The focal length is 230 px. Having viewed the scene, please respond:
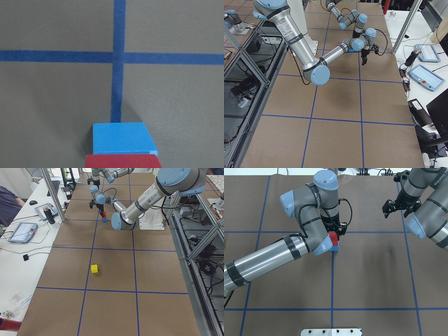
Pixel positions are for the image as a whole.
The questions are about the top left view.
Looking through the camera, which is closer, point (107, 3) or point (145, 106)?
point (107, 3)

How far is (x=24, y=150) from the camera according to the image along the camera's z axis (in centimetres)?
22.3

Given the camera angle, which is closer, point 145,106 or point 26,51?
point 26,51

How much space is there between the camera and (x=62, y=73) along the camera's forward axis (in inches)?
8.12

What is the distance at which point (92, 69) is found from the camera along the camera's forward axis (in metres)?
0.207

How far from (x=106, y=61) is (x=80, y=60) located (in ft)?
0.076

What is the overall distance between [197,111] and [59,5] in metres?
0.158

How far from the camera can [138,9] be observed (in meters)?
0.197

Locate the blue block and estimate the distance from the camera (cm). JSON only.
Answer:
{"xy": [122, 137], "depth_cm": 19.4}

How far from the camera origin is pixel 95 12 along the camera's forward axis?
19.4 cm

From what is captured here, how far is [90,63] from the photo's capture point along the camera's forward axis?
8.10 inches

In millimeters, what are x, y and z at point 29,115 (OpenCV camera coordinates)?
(-75, 28, 214)

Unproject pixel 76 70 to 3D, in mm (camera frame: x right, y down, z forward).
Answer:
(-32, -12, 207)

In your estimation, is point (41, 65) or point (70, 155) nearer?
point (41, 65)

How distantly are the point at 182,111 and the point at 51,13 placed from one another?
5.84 inches

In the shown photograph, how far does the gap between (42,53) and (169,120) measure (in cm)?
13.2

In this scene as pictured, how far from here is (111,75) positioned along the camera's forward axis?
0.210 m

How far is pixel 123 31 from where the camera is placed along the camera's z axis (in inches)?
7.89
